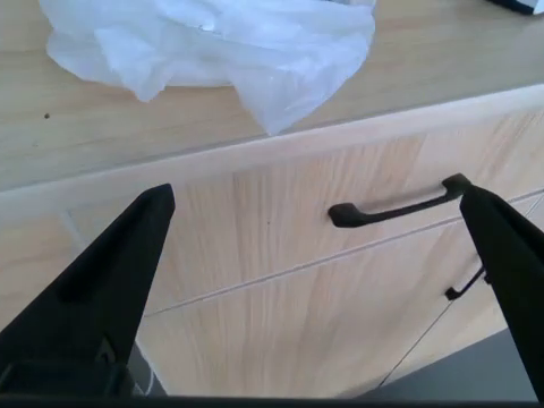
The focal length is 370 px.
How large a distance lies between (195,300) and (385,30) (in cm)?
27.0

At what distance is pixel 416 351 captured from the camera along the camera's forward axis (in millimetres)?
727

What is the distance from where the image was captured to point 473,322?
71.1 cm

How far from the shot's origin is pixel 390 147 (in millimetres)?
261

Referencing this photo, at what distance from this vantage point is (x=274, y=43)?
0.17m

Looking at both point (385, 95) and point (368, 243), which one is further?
point (368, 243)

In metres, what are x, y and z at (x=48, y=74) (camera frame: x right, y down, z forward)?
(-0.142, -0.082, 0.244)

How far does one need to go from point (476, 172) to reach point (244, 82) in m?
0.25

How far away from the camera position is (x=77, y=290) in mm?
85

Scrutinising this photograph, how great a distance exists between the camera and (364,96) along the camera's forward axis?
241mm

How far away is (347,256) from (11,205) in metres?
0.25

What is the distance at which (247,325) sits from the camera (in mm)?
375

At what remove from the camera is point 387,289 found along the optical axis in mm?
430

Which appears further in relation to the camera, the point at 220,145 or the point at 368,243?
the point at 368,243

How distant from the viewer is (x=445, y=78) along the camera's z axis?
0.853 feet

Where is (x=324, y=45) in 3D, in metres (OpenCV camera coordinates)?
(0.026, -0.077, 0.180)

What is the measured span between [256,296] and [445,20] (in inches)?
11.54

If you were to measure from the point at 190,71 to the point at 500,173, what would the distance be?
298 millimetres

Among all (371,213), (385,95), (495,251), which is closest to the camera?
(495,251)

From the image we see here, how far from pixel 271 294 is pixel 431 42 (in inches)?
9.93

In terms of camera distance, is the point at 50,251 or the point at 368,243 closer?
the point at 50,251

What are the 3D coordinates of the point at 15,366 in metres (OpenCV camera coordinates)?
(-0.044, 0.028, 0.066)

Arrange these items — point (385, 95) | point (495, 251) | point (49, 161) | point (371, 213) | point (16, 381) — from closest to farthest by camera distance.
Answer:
point (16, 381)
point (495, 251)
point (49, 161)
point (385, 95)
point (371, 213)
